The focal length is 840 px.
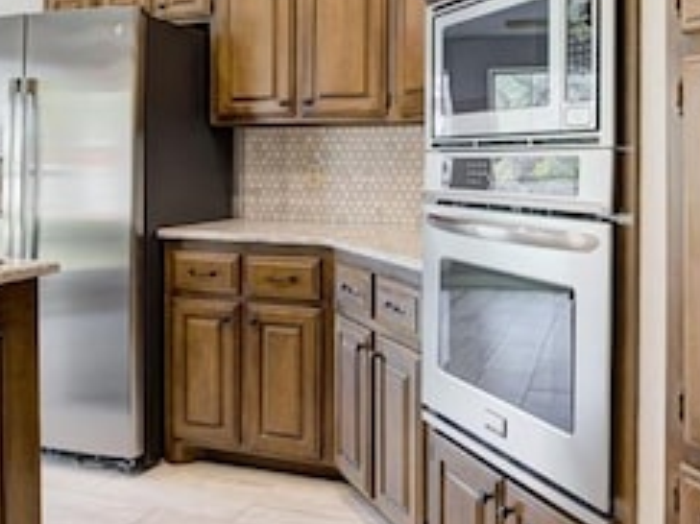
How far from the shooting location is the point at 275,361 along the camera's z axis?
11.6ft

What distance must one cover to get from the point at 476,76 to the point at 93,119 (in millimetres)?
1918

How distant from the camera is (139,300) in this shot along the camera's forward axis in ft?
11.9

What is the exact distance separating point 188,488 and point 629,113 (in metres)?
2.53

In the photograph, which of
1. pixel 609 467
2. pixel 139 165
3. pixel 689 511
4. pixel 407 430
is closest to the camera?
pixel 689 511

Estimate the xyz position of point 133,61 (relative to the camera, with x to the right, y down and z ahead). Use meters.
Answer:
(-0.89, -0.84, 3.47)

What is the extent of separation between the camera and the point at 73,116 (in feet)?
11.8

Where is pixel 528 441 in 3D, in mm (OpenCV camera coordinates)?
(435, 423, 2082)

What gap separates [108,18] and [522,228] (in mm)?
2226

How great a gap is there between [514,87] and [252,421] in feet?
6.66

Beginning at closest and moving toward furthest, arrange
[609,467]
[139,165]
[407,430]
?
[609,467] → [407,430] → [139,165]

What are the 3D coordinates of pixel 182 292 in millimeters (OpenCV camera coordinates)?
(-704, 110, 3680)

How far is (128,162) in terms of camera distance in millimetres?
3553

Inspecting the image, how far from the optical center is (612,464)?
180cm

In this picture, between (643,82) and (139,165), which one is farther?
(139,165)

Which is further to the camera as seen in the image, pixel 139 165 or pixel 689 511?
pixel 139 165

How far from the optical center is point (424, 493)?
2.78 meters

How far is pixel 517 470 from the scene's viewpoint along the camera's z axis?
2.16 metres

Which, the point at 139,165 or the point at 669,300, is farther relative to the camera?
the point at 139,165

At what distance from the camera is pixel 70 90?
3585mm

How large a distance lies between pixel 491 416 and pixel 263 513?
136cm

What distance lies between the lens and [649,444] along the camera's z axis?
1.66m

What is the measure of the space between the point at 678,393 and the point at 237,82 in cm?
280
